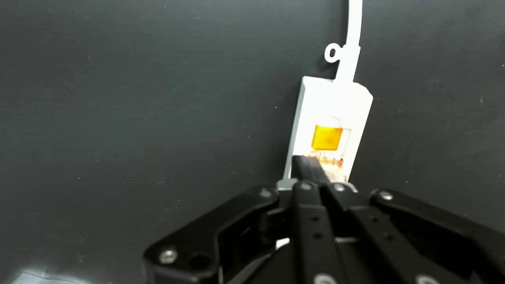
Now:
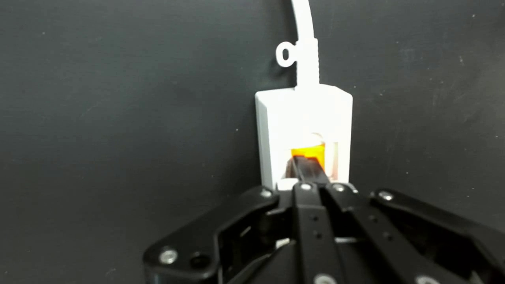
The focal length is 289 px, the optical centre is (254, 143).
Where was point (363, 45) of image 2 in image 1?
[398, 65]
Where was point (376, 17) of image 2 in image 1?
[415, 45]
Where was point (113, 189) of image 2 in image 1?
[179, 117]
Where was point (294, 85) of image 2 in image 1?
[333, 78]
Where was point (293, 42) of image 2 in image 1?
[341, 45]
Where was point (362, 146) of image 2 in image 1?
[373, 146]
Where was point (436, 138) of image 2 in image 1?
[439, 160]
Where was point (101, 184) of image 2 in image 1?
[173, 111]
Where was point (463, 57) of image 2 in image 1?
[484, 99]
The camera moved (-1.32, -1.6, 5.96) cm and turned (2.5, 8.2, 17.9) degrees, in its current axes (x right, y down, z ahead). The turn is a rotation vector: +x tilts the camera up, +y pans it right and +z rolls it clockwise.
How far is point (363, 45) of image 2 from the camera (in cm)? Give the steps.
Match in image 1: (398, 65)
Lens distortion: small
Without the rotation = (398, 65) rotated by (-2.5, -8.2, -17.9) degrees = (322, 50)
Parallax in x = 322 - 363 = -41 px
Pixels from centre = 322 - 254 = 68 px
Depth = (focal length * move right - pixels from centre * move ahead) / parallax = (289 * (-1.32) - 68 * 5.96) / (-41) = (-381.48 - 405.28) / (-41) = -786.76 / (-41) = 19.2 cm
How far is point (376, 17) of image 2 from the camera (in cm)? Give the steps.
Match in image 1: (415, 45)
Lens distortion: small
Without the rotation = (415, 45) rotated by (-2.5, -8.2, -17.9) degrees = (331, 29)
Parallax in x = 331 - 376 = -45 px
Pixels from centre = 331 - 254 = 77 px
Depth = (focal length * move right - pixels from centre * move ahead) / parallax = (289 * (-1.32) - 77 * 5.96) / (-45) = (-381.48 - 458.92) / (-45) = -840.4 / (-45) = 18.7 cm
